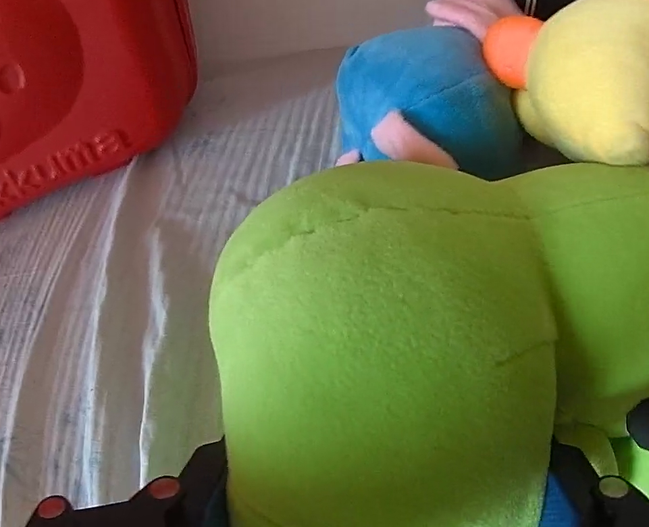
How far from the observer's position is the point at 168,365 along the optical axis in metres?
0.18

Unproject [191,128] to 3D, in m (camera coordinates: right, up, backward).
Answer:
(-0.107, 0.107, -0.306)

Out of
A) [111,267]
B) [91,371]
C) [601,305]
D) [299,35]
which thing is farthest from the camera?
[299,35]

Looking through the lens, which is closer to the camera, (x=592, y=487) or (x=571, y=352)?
(x=592, y=487)

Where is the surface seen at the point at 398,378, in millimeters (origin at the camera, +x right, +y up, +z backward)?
(14, -22, -75)

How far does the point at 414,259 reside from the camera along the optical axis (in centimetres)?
8.2

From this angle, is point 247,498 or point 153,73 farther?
point 153,73

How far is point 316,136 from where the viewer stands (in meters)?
0.28

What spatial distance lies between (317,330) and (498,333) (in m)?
0.04

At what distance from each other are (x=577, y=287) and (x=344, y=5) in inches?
13.78

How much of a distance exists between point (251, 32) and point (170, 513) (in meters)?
0.38

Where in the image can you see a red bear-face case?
(8, 63)

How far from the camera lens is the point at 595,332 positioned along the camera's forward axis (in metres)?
0.09

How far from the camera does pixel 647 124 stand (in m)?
0.09

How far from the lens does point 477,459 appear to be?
7.2cm

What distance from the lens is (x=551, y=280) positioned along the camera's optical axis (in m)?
0.09

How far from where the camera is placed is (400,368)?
7.5 centimetres

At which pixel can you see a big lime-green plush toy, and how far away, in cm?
[454, 353], 7.5 cm

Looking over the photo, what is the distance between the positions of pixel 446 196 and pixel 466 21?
137mm
